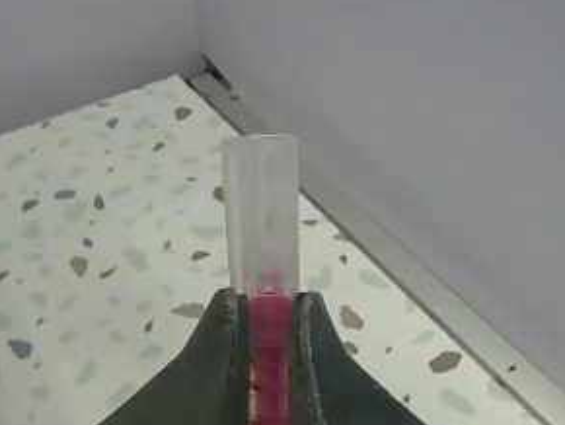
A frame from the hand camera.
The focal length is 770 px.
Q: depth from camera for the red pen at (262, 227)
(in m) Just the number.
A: 0.137
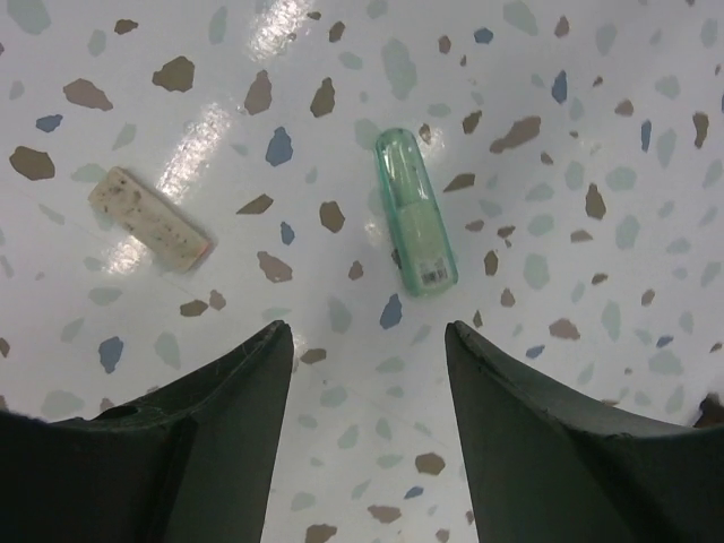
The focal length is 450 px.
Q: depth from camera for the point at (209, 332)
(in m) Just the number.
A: 0.230
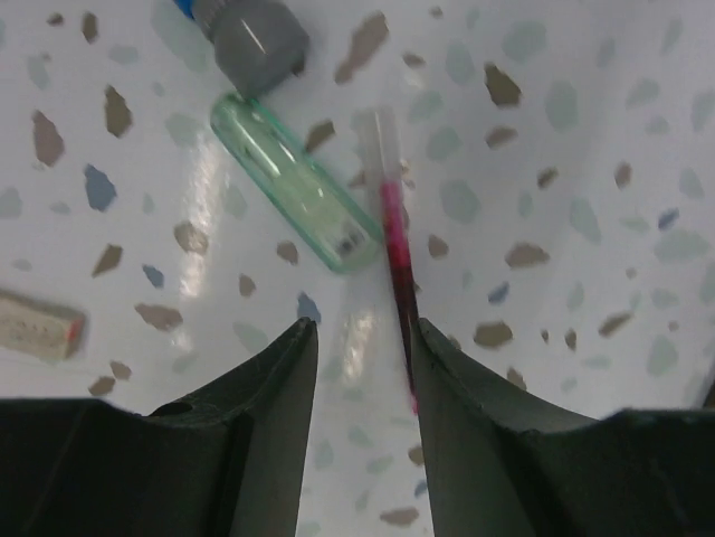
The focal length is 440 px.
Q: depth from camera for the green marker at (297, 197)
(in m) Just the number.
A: 0.176
